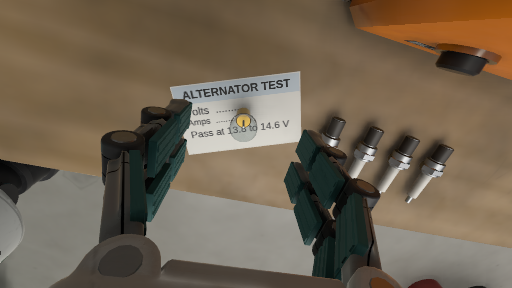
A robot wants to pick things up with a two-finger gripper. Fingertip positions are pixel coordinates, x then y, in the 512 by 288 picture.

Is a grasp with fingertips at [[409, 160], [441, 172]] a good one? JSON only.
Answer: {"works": true}

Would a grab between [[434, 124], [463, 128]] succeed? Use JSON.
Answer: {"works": false, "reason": "misses"}

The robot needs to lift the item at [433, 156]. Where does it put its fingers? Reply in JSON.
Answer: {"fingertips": [[406, 163], [446, 167]]}

